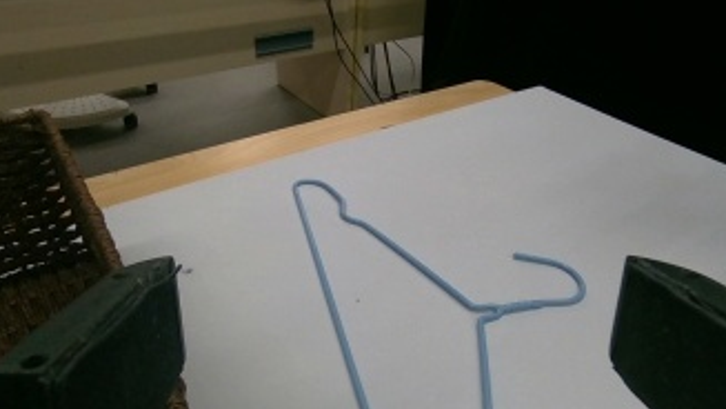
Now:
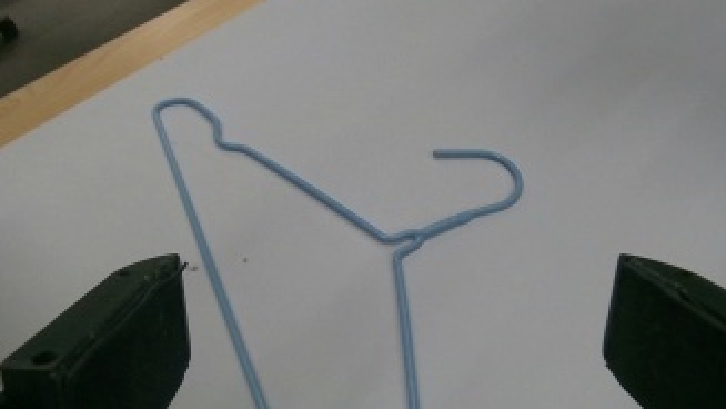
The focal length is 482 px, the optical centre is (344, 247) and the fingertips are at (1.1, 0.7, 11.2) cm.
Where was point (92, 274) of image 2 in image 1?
[238, 290]
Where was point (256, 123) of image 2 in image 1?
[372, 208]
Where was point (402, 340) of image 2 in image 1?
[482, 382]
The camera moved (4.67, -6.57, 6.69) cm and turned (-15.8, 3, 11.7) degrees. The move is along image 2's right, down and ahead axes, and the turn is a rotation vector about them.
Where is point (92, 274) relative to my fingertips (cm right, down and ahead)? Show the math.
Match in image 1: (238, 290)
Lens distortion: small
Corrected for the turn = (238, 290) rotated by (15.8, -3, -11.7) degrees = (208, 180)
Disparity in x = 208 - 92 = 116 px
Pixels from centre = 208 - 344 = -136 px
Depth = (focal length * move right - pixels from centre * move ahead) / disparity = (482 * 4.67 - (-136) * 6.69) / 116 = (2250.94 - (-909.84)) / 116 = 3160.78 / 116 = 27.2 cm
Right of the camera = (x - centre x) * depth / focal length = (92 - 344) * 27.2 / 482 = -14.2 cm
Down from the camera = (y - centre y) * depth / focal length = (274 - 247) * 27.2 / 482 = 1.5 cm
Offset = (right, down, depth) - fingertips = (-14.2, 1.5, 27.2) - (1.1, 0.7, 11.2) = (-15.3, 0.8, 16.0) cm
If I closed now, would that point be between the fingertips? no
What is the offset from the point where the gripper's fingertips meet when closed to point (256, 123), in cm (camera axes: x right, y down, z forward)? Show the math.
Match in image 1: (372, 208)
Lens distortion: small
Corrected for the turn = (372, 208) rotated by (15.8, -3, -11.7) degrees = (325, 66)
Disparity in x = 325 - 256 = 69 px
Pixels from centre = 325 - 344 = -19 px
Depth = (focal length * move right - pixels from centre * move ahead) / disparity = (482 * 4.67 - (-19) * 6.69) / 69 = (2250.94 - (-127.11)) / 69 = 2378.05 / 69 = 34.5 cm
Right of the camera = (x - centre x) * depth / focal length = (256 - 344) * 34.5 / 482 = -6.3 cm
Down from the camera = (y - centre y) * depth / focal length = (123 - 247) * 34.5 / 482 = -8.9 cm
Offset = (right, down, depth) - fingertips = (-6.3, -8.9, 34.5) - (1.1, 0.7, 11.2) = (-7.4, -9.6, 23.3) cm
If I closed now, would that point be between the fingertips? no
